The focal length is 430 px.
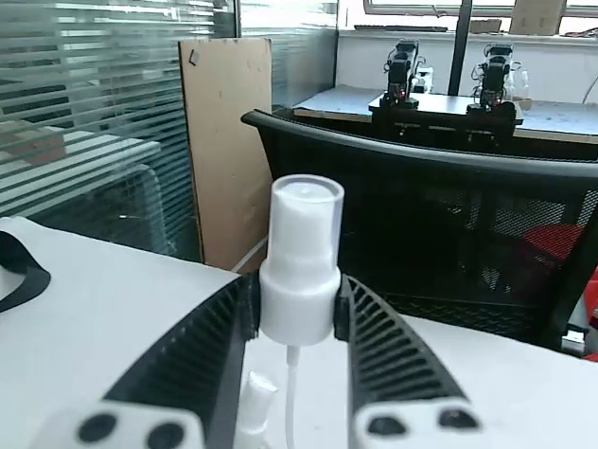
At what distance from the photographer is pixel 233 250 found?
52.70 inches

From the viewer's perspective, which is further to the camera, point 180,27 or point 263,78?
point 263,78

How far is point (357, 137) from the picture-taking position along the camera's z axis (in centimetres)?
48.3

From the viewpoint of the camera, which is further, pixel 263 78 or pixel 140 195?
pixel 263 78

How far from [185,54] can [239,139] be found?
31.6cm

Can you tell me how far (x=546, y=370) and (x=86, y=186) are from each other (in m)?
0.914

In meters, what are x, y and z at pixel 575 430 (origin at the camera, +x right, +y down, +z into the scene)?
(0.232, 0.173, 0.352)

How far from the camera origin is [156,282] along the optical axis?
0.548 m

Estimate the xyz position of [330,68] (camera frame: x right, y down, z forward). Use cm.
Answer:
(14.4, -70.8, 193.9)

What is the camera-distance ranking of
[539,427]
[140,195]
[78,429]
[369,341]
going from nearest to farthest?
[78,429] < [369,341] < [539,427] < [140,195]

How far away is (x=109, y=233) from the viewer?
1.057 m

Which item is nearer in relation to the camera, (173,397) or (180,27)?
(173,397)

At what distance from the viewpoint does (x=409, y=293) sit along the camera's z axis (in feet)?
2.114

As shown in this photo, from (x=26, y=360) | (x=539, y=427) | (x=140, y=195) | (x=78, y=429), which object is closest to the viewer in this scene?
(x=78, y=429)

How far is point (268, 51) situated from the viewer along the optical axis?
1.343 m

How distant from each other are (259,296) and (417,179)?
1.274ft

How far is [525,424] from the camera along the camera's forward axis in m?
0.358

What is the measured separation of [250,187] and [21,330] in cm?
94.7

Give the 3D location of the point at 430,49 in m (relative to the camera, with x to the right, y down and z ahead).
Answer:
(0.536, -0.708, 1.725)

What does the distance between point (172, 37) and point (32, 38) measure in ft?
1.189

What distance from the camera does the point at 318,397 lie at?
1.266 feet

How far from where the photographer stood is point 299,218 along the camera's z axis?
0.403ft

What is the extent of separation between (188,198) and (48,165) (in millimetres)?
437
